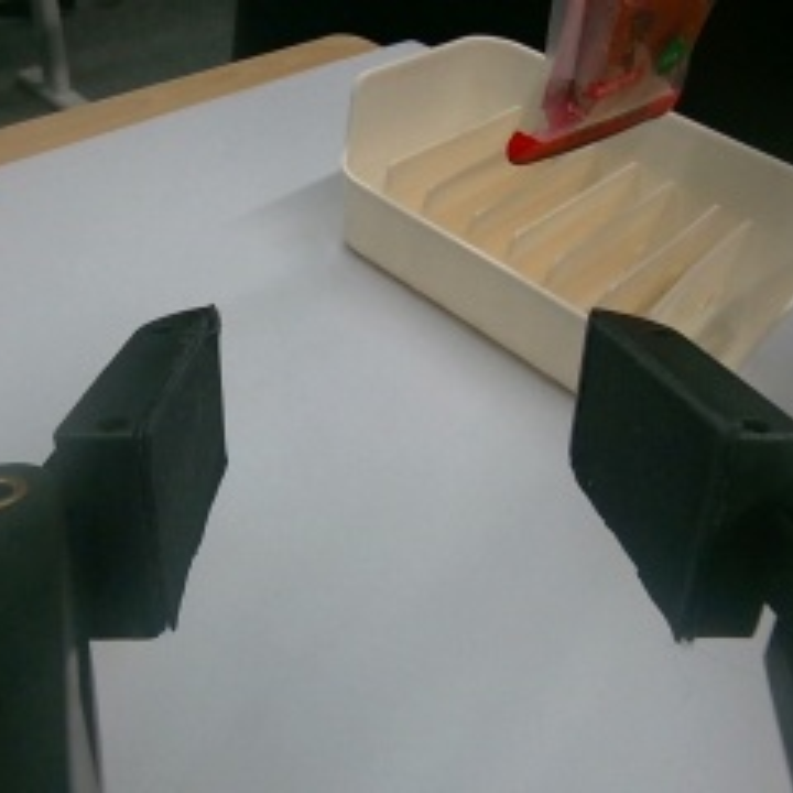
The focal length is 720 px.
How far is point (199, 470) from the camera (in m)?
0.097
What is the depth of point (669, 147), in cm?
38.6
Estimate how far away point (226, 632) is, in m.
0.249
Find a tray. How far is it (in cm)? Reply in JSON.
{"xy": [616, 249], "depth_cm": 38.7}
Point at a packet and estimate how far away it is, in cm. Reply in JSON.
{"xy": [606, 77], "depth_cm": 30.3}
